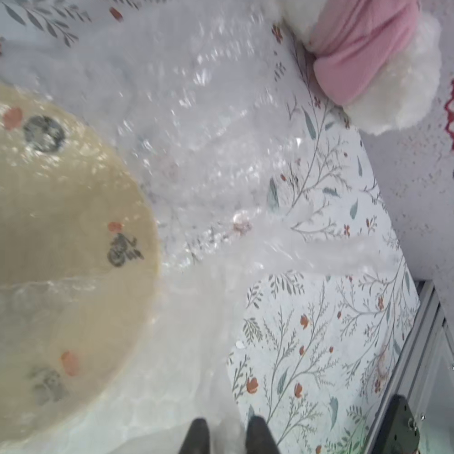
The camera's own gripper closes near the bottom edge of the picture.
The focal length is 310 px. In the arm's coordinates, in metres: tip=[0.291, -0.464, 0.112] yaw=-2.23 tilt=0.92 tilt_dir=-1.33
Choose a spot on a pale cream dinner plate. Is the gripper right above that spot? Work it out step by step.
Pale cream dinner plate: pixel (5, 254)
Going straight down, the gripper lands at: (123, 387)
Error right in the picture ≈ -0.060 m
Error up in the picture ≈ 0.061 m
Picture right, in the arm's axes = (cos(yaw), sin(yaw)) = (cos(-2.23), sin(-2.23)) = (-0.612, -0.790)
Picture up, in the arm's axes = (-sin(yaw), cos(yaw)) = (0.790, -0.612)
Move = error right · picture right + error up · picture up = -0.060 · (-0.612, -0.790) + 0.061 · (0.790, -0.612) = (0.085, 0.010) m
New position = tip + move = (0.291, -0.464) + (0.085, 0.010) = (0.376, -0.454) m
Length of the move = √(0.085² + 0.010²) = 0.086 m
Lined up (within 0.02 m)? 0.086 ≥ 0.02, so no
